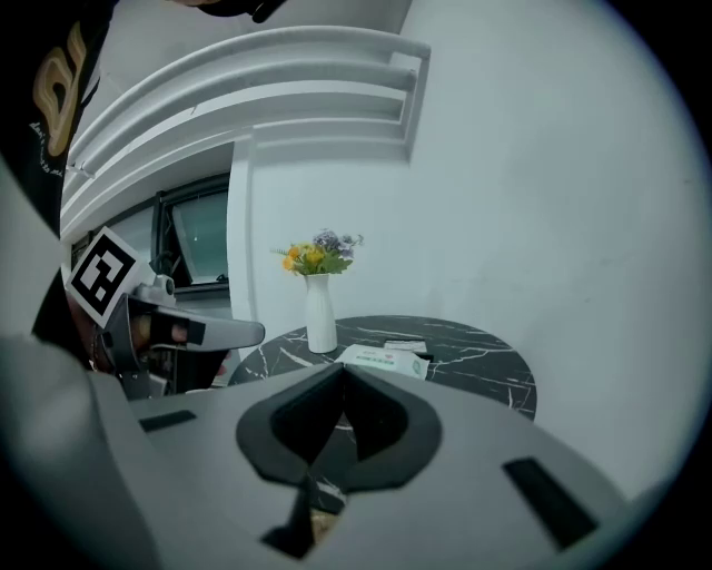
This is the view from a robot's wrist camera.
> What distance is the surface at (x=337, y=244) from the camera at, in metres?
0.499 m.
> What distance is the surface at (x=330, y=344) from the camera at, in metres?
0.488 m.
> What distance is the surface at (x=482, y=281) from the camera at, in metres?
0.500 m.
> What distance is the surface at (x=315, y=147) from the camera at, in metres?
0.793 m.
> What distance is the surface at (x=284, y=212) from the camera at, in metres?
0.796 m.
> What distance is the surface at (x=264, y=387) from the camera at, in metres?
0.068 m.
